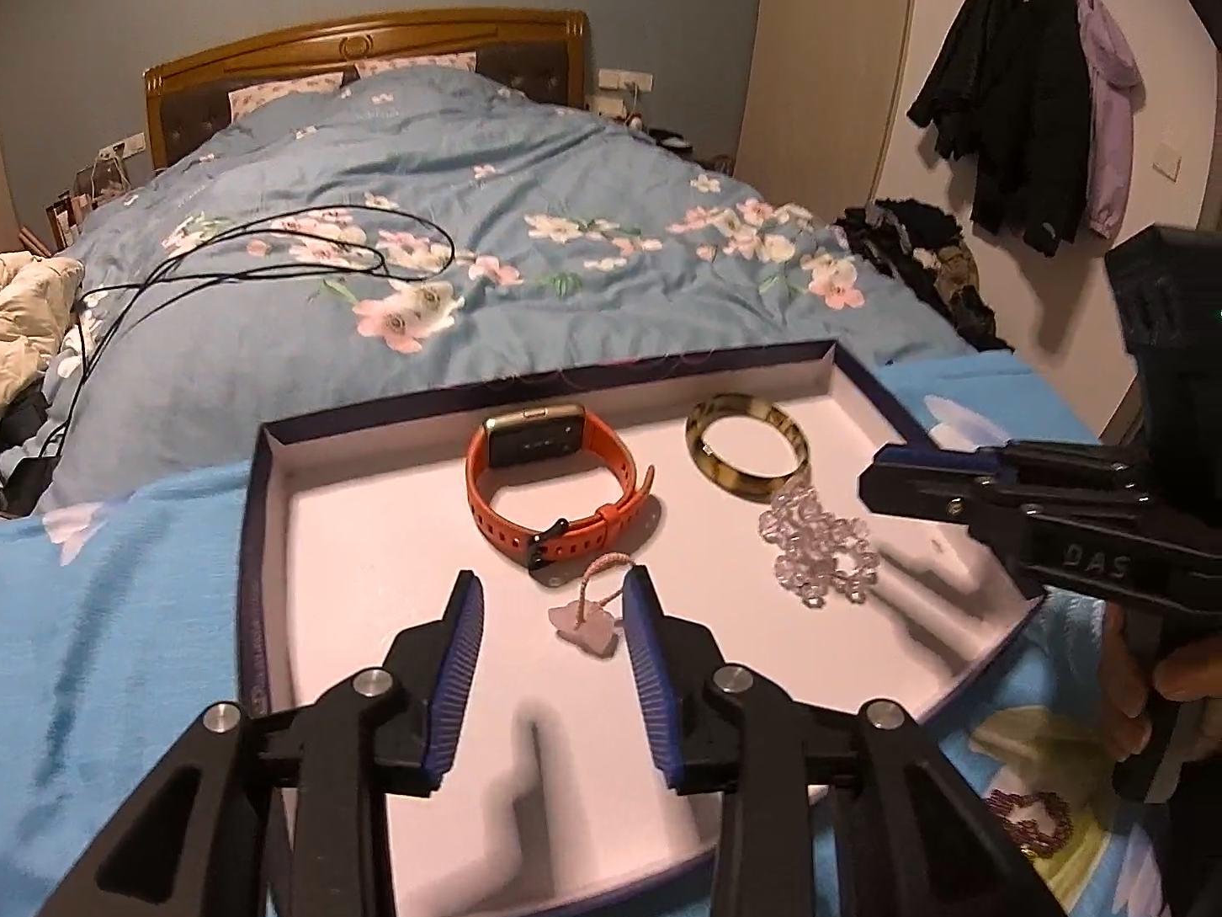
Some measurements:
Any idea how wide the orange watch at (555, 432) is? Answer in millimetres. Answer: 67 mm
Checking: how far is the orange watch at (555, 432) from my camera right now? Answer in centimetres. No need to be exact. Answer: 21 cm
